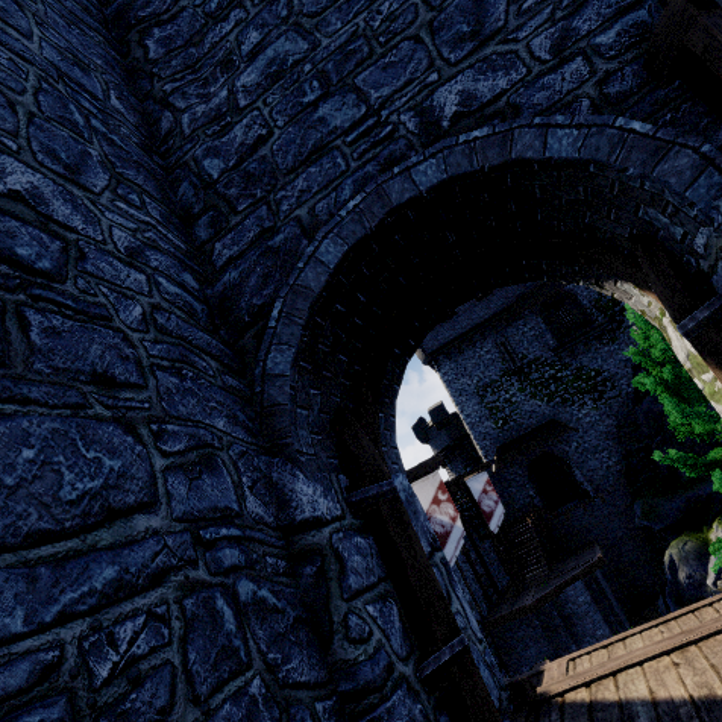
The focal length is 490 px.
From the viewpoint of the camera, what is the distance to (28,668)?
153 cm

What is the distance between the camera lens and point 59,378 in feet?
7.28

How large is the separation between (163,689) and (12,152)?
2.81 m

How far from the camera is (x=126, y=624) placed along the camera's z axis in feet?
6.13

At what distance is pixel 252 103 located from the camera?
421 centimetres

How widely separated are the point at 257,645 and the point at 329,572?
0.62m

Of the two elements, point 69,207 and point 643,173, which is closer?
point 643,173

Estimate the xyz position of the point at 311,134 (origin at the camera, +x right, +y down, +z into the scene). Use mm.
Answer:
(-377, -1786, 3862)

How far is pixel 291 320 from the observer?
11.4ft

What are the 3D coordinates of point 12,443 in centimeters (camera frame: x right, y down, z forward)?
(-129, 31, 187)

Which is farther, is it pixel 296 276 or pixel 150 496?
pixel 296 276

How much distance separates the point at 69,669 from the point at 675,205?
139 inches

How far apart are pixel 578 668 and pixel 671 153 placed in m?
6.03

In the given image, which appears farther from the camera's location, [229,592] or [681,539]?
[681,539]

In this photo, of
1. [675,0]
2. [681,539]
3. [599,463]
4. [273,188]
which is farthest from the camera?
[599,463]

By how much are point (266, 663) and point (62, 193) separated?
284 centimetres

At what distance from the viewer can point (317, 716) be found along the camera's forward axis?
95.9 inches

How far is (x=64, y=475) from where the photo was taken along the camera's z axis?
198 cm

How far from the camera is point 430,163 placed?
3.28 m

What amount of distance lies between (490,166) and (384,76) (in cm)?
122

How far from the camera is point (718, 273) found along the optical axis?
109 inches

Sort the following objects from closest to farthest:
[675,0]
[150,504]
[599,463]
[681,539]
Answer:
[150,504], [675,0], [681,539], [599,463]

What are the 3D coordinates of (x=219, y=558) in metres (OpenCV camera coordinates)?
(-0.70, 0.99, 2.45)
